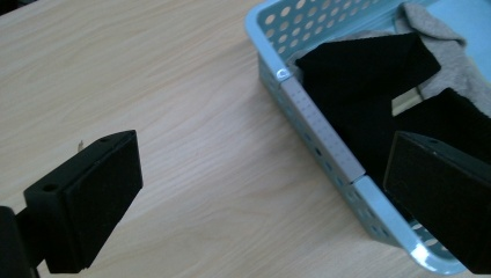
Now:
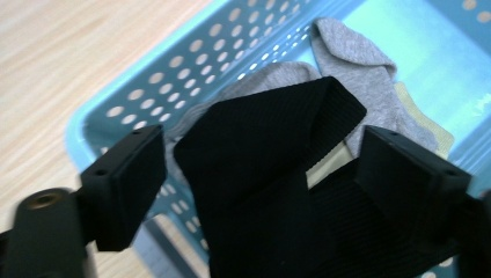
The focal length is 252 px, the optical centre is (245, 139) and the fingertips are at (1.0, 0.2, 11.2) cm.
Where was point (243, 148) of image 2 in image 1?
[349, 67]
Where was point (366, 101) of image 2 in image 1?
[440, 61]
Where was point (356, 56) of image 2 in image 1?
[433, 31]
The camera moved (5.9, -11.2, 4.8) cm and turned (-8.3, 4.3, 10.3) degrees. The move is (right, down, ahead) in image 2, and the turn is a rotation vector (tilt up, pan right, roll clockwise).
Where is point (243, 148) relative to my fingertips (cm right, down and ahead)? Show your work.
In image 1: (349, 67)
Lens distortion: small
Corrected for the turn = (349, 67) rotated by (8.3, -4.3, -10.3) degrees = (315, 11)
Parallax in y = 11 - 148 = -137 px
Pixels from centre = 11 - 139 = -128 px
Depth = (focal length * move down - pixels from centre * move ahead) / parallax = (252 * (-11.2) - (-128) * 4.8) / (-137) = (-2822.4 - (-614.4)) / (-137) = -2208 / (-137) = 16.1 cm
Right of the camera = (x - centre x) * depth / focal length = (243 - 245) * 16.1 / 252 = -0.1 cm
Down from the camera = (y - centre y) * depth / focal length = (148 - 139) * 16.1 / 252 = 0.6 cm
From the fingertips = (right, down, depth) - fingertips = (-0.1, 0.6, 16.1) - (1.0, 0.2, 11.2) = (-1.1, 0.4, 4.9) cm
If I closed now, would that point be between the fingertips? no
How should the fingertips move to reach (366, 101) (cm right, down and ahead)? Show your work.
In image 1: (440, 61)
Lens distortion: small
Corrected for the turn = (440, 61) rotated by (8.3, -4.3, -10.3) degrees = (403, -9)
Parallax in y = -9 - 101 = -110 px
Pixels from centre = -9 - 139 = -148 px
Depth = (focal length * move down - pixels from centre * move ahead) / parallax = (252 * (-11.2) - (-148) * 4.8) / (-110) = (-2822.4 - (-710.4)) / (-110) = -2112 / (-110) = 19.2 cm
Right of the camera = (x - centre x) * depth / focal length = (366 - 245) * 19.2 / 252 = 9.2 cm
Down from the camera = (y - centre y) * depth / focal length = (101 - 139) * 19.2 / 252 = -2.9 cm
From the fingertips = (right, down, depth) - fingertips = (9.2, -2.9, 19.2) - (1.0, 0.2, 11.2) = (8.2, -3.1, 8.0) cm
If I closed now, would that point be between the fingertips? no
